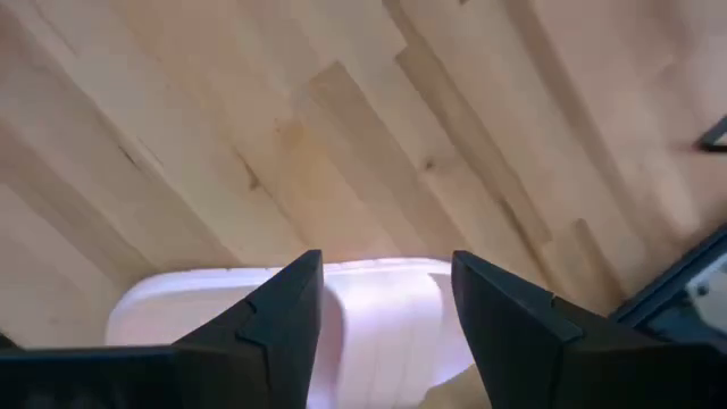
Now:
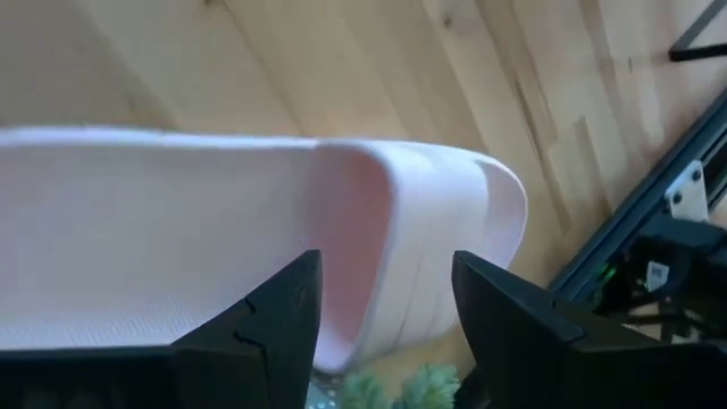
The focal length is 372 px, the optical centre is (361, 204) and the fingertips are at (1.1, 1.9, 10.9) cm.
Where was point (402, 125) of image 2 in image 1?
[393, 242]
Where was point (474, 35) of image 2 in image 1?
[454, 171]
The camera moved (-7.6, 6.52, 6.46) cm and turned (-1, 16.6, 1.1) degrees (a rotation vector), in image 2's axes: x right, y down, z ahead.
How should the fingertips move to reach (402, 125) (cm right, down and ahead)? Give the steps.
Same point in image 1: (393, 242)
Lens distortion: small
Corrected for the turn = (393, 242) rotated by (1, -16.6, -1.1) degrees = (285, 236)
Shift in x = 285 - 402 = -117 px
Pixels from centre = 285 - 361 = -76 px
Depth = (focal length * move right - pixels from centre * move ahead) / shift = (372 * (-7.6) - (-76) * 6.46) / (-117) = (-2827.2 - (-490.96)) / (-117) = -2336.24 / (-117) = 20.0 cm
Right of the camera = (x - centre x) * depth / focal length = (402 - 361) * 20.0 / 372 = 2.2 cm
Down from the camera = (y - centre y) * depth / focal length = (125 - 204) * 20.0 / 372 = -4.2 cm
From the fingertips = (right, down, depth) - fingertips = (2.2, -4.2, 20.0) - (1.1, 1.9, 10.9) = (1.1, -6.1, 9.1) cm
Between the fingers? no
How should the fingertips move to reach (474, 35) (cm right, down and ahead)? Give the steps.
Same point in image 1: (454, 171)
Lens distortion: small
Corrected for the turn = (454, 171) rotated by (1, -16.6, -1.1) degrees = (344, 165)
Shift in x = 344 - 474 = -130 px
Pixels from centre = 344 - 361 = -17 px
Depth = (focal length * move right - pixels from centre * move ahead) / shift = (372 * (-7.6) - (-17) * 6.46) / (-130) = (-2827.2 - (-109.82)) / (-130) = -2717.38 / (-130) = 20.9 cm
Right of the camera = (x - centre x) * depth / focal length = (474 - 361) * 20.9 / 372 = 6.3 cm
Down from the camera = (y - centre y) * depth / focal length = (35 - 204) * 20.9 / 372 = -9.5 cm
From the fingertips = (right, down, depth) - fingertips = (6.3, -9.5, 20.9) - (1.1, 1.9, 10.9) = (5.2, -11.4, 10.0) cm
Between the fingers? no
